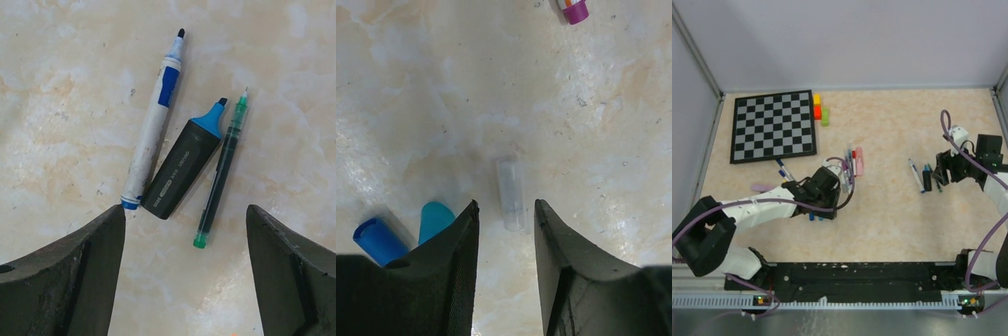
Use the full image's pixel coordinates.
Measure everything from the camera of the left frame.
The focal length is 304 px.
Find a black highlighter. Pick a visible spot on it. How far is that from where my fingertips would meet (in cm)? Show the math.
Where the fingertips would meet: pixel (185, 211), depth ≈ 14.9 cm
Black highlighter: pixel (185, 168), depth ≈ 21.9 cm
Ahead = object depth - fingertip depth = 21.9 - 14.9 = 7.0 cm
Right of the fingertips ≈ -0.2 cm
Down from the fingertips ≈ -2.2 cm
Total distance = √(ahead² + right² + down²) = √(7.0² + (-0.2)² + (-2.2)²) = 7.3 cm
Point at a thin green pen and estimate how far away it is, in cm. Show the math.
Location: (220, 171)
Opposite edges: (198, 248), (246, 89)
Size in the image = √((246 - 198)² + (248 - 89)²) = 166 px
Physical size ≈ 12.2 cm
Distance = focal length · physical size / size in the image = 304 · 12.2 / 166 = 22.3 cm
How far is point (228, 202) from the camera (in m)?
0.231
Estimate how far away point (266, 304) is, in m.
0.112
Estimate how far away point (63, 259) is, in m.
0.081
